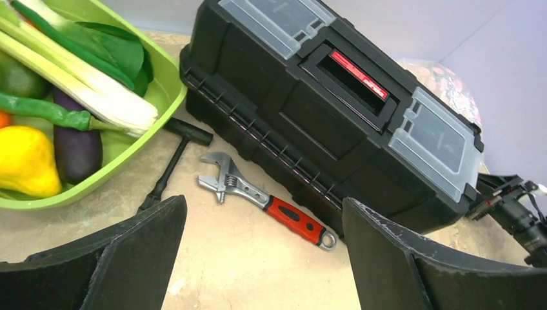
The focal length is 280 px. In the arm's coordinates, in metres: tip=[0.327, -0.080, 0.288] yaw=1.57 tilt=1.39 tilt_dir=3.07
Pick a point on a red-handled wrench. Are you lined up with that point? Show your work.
Red-handled wrench: at (232, 184)
Going straight down, the gripper lands at: (200, 274)
Gap right in the picture ≈ 0.030 m
Gap up in the picture ≈ 0.130 m
Picture right, in the arm's axes = (cos(yaw), sin(yaw)) = (cos(1.57), sin(1.57)) = (0.001, 1.000)
Picture up, in the arm's axes = (-sin(yaw), cos(yaw)) = (-1.000, 0.001)
Move = gap right * picture right + gap up * picture up = 0.030 * (0.001, 1.000) + 0.130 * (-1.000, 0.001) = (-0.130, 0.030) m
Target = tip + move = (0.327, -0.080) + (-0.130, 0.030) = (0.197, -0.050) m
Distance to move = sqrt((-0.130)^2 + 0.030^2) = 0.133 m
Lined up (within 0.02 m)? 0.133 >= 0.02, so no
